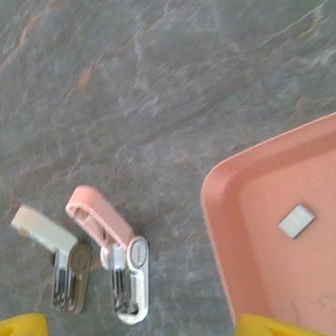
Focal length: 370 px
[request] Give the lateral move that would center the gripper on the salmon-pink tray at (216, 207). Spell it out.
[reply] Right four centimetres
[request] How much does the wrist need to advance for the fingertips to be even with the salmon-pink tray at (216, 207)? Spell it out.
[reply] Twelve centimetres
